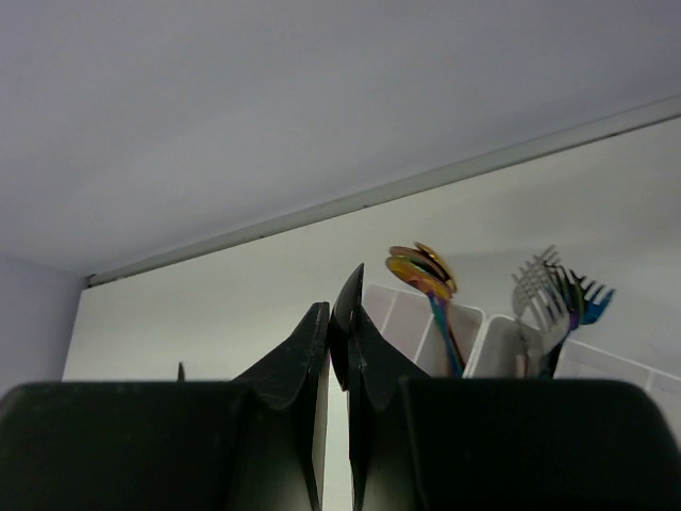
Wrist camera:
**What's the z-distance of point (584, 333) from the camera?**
I'd estimate 14.8in.

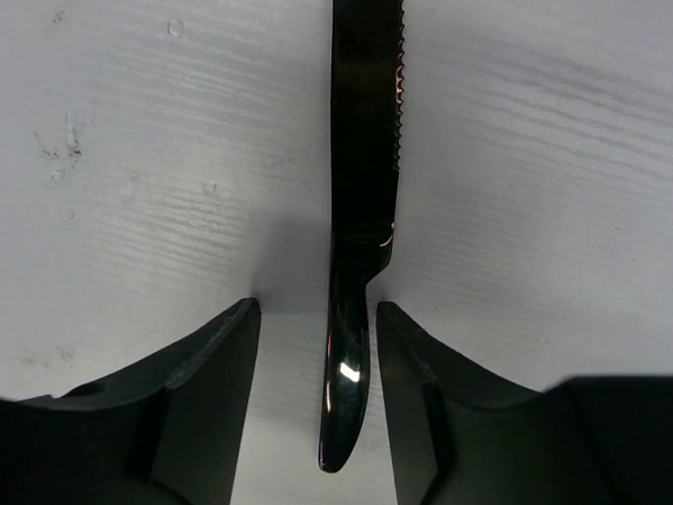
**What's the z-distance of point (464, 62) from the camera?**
I'd estimate 4.4in.

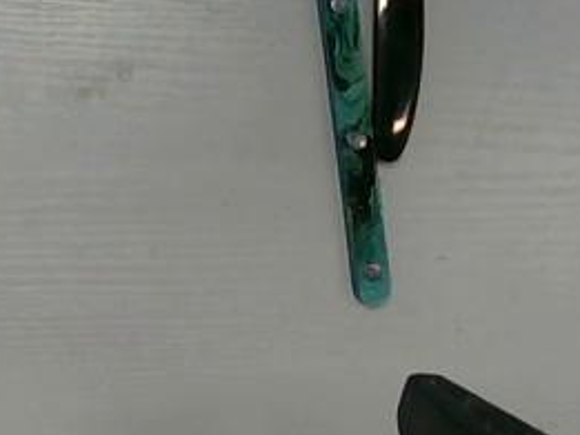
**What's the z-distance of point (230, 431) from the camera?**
I'd estimate 12.0in.

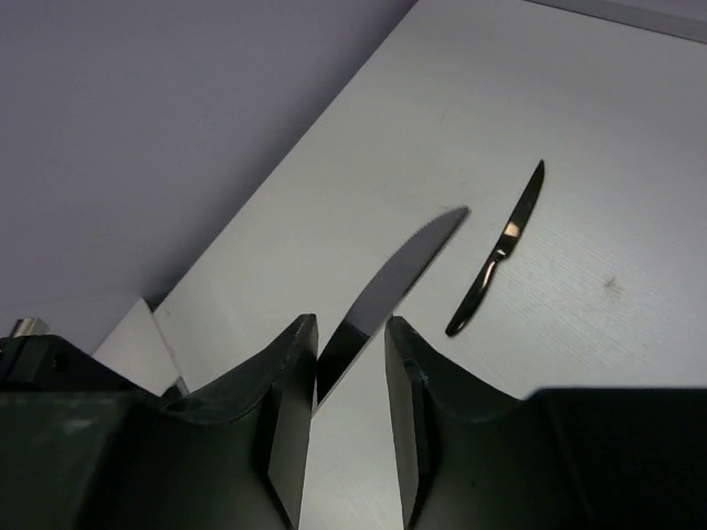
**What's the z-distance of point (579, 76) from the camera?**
I'd estimate 19.1in.

